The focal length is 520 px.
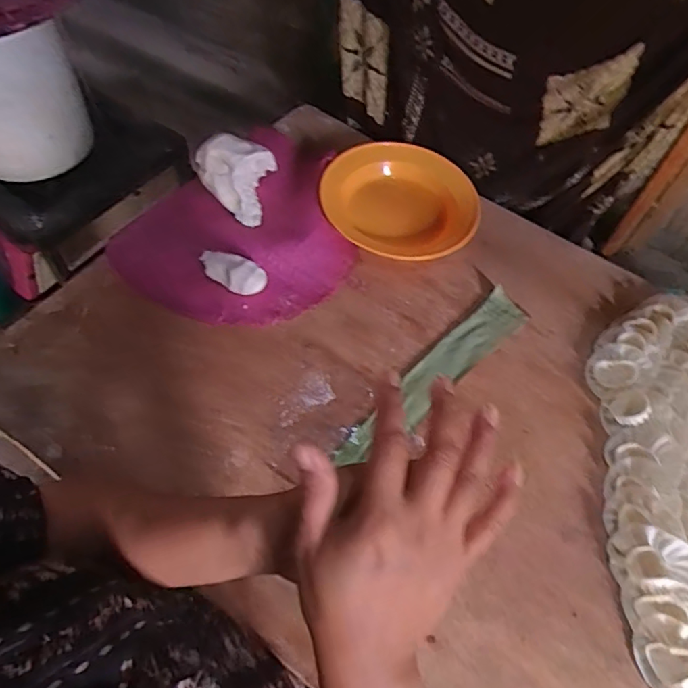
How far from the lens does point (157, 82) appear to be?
1162 millimetres

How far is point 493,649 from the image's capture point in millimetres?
490

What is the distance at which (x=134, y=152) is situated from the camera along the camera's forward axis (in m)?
0.919

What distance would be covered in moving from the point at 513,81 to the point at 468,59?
6.7cm

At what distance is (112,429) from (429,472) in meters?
0.420

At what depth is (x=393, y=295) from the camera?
69.5 cm

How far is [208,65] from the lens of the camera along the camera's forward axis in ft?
3.671

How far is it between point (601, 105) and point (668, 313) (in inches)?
10.76

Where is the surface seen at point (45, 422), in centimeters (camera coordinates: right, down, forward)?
(-32.0, 8.5, 56.2)

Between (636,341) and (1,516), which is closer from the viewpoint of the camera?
(1,516)

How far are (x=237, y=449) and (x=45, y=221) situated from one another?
50.6 centimetres

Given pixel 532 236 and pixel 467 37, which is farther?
pixel 532 236

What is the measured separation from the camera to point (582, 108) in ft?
2.145

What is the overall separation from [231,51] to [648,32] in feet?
2.720

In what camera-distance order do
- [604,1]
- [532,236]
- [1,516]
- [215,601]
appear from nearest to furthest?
[1,516] < [215,601] < [604,1] < [532,236]

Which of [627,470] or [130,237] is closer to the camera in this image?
[627,470]

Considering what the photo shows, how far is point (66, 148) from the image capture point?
34.13 inches

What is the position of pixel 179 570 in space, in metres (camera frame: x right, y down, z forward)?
(-0.110, 0.152, 0.351)

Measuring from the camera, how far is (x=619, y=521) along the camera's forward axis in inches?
21.71

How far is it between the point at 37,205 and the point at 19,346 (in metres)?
0.331

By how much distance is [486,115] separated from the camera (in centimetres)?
73.1

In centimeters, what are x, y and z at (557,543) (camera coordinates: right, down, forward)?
(22.0, 20.6, 54.1)

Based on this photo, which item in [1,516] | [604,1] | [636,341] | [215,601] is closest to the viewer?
[1,516]
